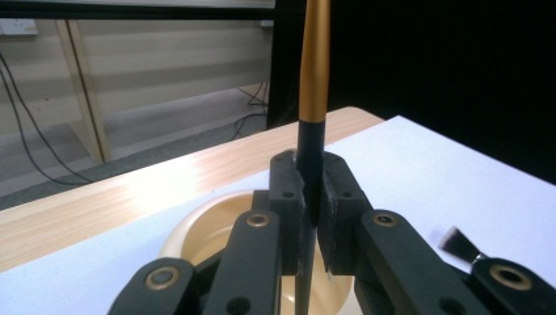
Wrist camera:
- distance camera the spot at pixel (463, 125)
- 39.8 in
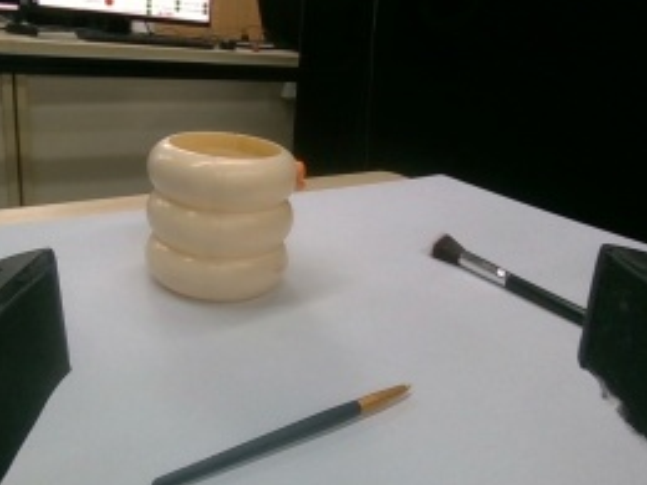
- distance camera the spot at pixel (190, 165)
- 12.9 in
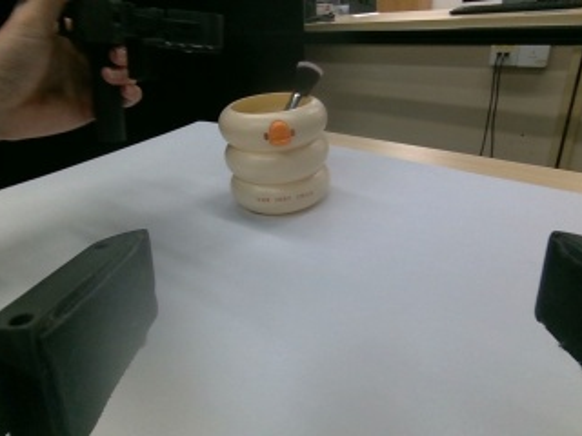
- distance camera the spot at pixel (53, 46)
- 12.1 in
